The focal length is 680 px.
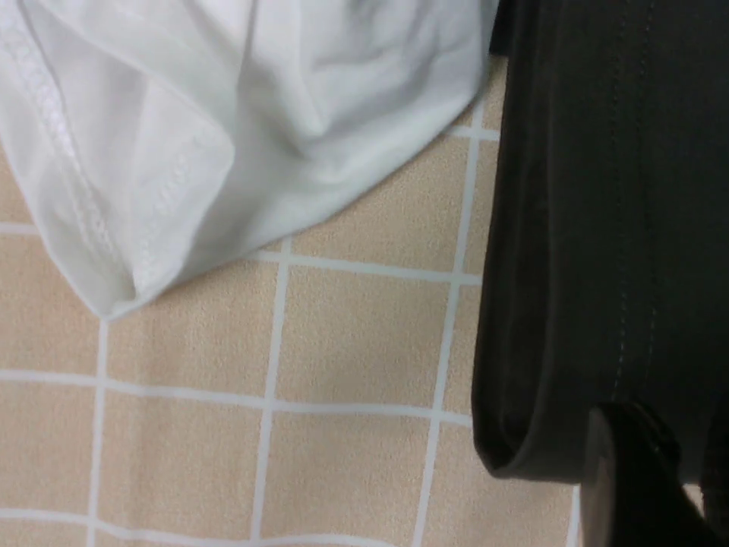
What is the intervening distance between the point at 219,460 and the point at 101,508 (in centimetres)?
3.7

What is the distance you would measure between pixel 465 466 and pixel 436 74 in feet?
0.35

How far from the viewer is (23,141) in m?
0.17

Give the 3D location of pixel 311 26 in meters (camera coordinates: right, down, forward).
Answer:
(-0.011, -0.055, 0.154)

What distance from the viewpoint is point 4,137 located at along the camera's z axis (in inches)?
6.86

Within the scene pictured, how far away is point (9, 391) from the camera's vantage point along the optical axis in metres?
0.20

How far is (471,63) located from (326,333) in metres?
0.08

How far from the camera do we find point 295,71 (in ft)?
0.52

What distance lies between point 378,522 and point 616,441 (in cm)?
11.4

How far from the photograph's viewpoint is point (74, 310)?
0.630 feet

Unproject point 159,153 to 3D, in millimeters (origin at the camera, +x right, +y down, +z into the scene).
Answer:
(-47, -27, 162)

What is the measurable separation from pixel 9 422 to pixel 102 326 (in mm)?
38

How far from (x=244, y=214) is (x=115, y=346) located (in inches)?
2.09

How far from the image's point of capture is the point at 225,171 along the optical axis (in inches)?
6.43

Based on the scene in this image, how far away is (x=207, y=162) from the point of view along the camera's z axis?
0.532 ft

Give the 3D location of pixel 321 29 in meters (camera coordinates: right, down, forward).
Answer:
(-0.009, -0.053, 0.152)

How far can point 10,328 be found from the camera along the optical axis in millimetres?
193

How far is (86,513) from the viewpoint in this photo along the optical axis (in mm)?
201
